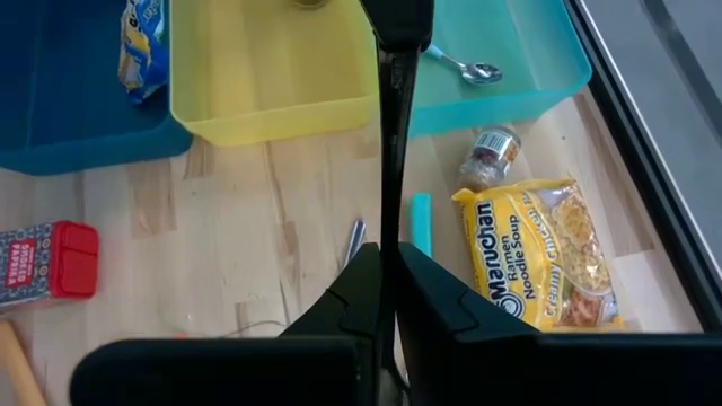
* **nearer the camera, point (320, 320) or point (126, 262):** Point (320, 320)
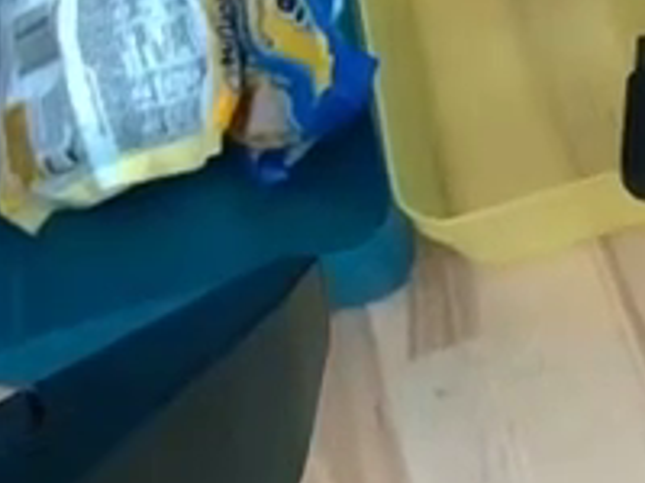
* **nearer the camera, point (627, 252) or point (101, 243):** Point (627, 252)
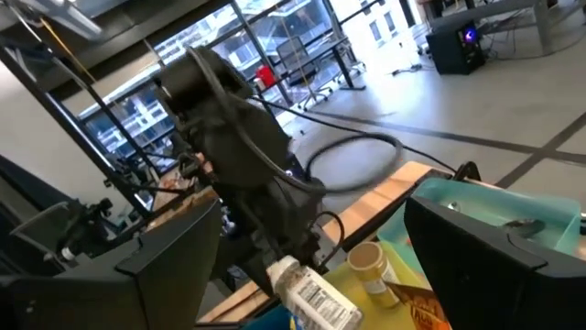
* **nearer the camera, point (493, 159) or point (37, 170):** Point (493, 159)
